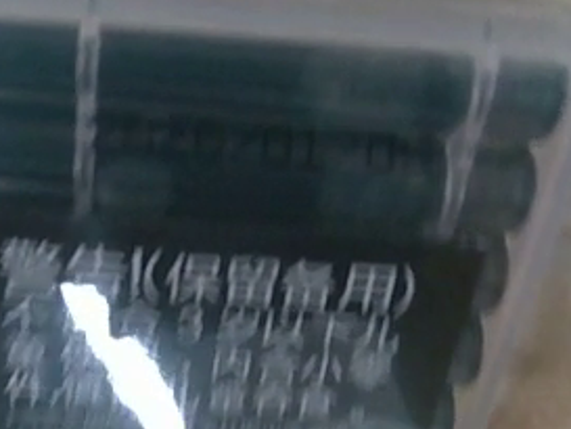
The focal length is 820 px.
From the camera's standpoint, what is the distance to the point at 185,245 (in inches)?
2.69

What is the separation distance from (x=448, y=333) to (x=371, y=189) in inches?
0.64

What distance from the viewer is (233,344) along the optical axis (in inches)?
2.88

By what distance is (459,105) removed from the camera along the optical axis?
0.066m

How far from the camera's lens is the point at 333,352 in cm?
7.5

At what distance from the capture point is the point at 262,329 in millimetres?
73

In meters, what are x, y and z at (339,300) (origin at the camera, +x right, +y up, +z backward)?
(0.004, -0.007, -0.072)

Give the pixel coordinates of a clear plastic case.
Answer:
(195,340)

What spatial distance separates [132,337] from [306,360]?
1.6 cm

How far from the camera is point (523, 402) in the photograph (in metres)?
0.093

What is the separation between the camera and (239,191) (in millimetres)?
67

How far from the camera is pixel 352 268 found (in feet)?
0.233

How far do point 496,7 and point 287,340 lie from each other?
1.30 inches

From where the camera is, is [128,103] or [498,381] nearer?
[128,103]

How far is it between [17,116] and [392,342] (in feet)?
0.125

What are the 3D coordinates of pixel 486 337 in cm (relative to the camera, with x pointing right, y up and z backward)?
(1.8, -1.1, -7.7)
